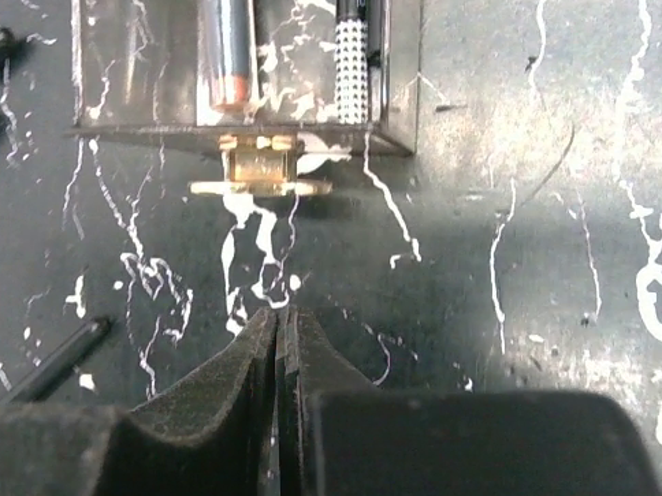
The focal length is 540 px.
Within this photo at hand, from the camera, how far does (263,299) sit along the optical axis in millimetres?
189

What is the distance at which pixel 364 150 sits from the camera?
0.18 m

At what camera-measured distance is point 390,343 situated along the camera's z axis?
0.18m

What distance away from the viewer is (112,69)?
19.8 centimetres

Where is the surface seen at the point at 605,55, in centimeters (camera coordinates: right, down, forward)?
(7.9, -5.5, 15.7)

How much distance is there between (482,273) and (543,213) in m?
0.03

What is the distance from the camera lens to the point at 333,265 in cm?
18.2

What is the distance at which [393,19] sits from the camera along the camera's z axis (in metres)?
0.17

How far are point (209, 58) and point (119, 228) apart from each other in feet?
0.24

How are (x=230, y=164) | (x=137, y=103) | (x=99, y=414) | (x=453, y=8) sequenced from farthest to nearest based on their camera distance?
(x=137, y=103)
(x=453, y=8)
(x=230, y=164)
(x=99, y=414)

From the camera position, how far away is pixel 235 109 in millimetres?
177

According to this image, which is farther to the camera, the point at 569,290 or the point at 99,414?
the point at 569,290

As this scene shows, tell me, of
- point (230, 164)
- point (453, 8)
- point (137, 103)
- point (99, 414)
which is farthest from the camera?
point (137, 103)

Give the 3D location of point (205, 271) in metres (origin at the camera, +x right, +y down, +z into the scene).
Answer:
(-0.046, 0.008, 0.194)

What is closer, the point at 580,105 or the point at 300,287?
the point at 580,105

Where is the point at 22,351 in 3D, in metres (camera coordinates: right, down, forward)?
(-0.129, 0.043, 0.218)

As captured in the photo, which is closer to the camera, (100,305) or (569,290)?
(569,290)

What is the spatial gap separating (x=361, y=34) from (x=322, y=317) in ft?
0.30

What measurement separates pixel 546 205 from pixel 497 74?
42mm

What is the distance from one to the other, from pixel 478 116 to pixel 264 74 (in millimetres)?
72

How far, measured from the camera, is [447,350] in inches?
6.85

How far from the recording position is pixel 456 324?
173mm

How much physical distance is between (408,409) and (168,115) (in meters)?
0.18
